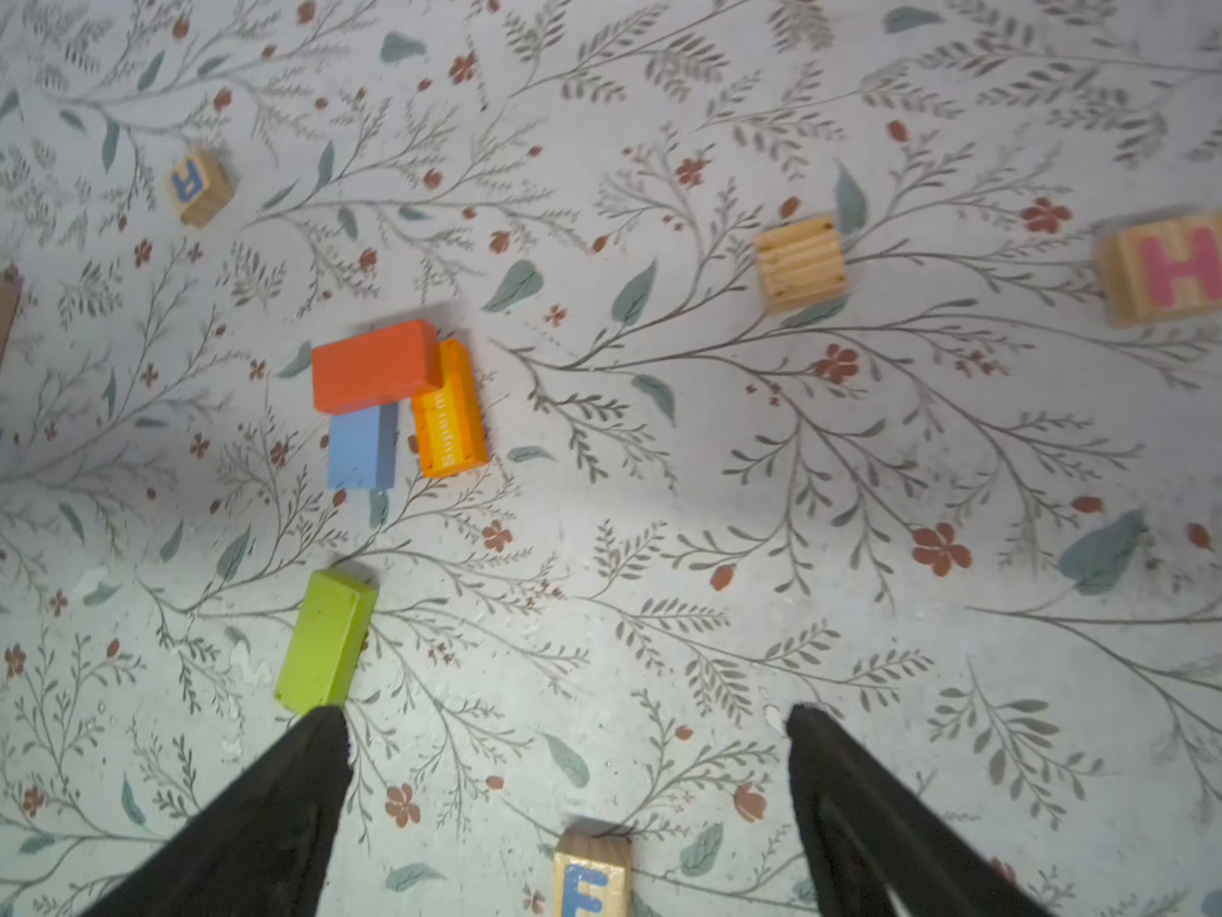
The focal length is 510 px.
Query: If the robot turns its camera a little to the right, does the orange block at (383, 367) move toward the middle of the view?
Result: no
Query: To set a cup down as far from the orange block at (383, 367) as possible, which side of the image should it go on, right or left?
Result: right
